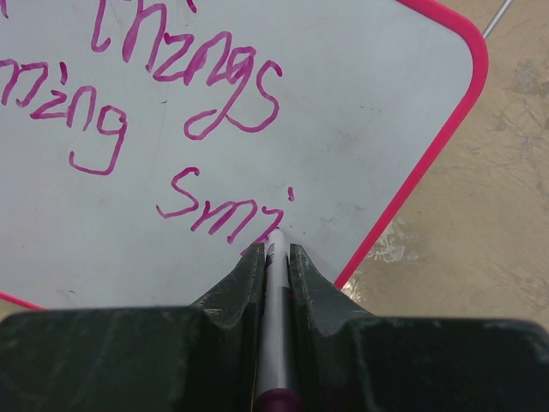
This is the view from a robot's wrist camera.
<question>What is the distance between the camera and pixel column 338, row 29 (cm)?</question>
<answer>13.2 cm</answer>
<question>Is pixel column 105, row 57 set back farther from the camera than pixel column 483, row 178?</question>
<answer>No</answer>
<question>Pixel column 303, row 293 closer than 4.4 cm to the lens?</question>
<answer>No</answer>
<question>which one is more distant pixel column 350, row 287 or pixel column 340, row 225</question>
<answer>Pixel column 350, row 287</answer>
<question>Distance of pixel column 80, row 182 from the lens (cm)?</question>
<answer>17.8 cm</answer>
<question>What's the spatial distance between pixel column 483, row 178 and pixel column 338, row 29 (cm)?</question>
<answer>23.8 cm</answer>
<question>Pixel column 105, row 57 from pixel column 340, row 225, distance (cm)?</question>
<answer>13.4 cm</answer>
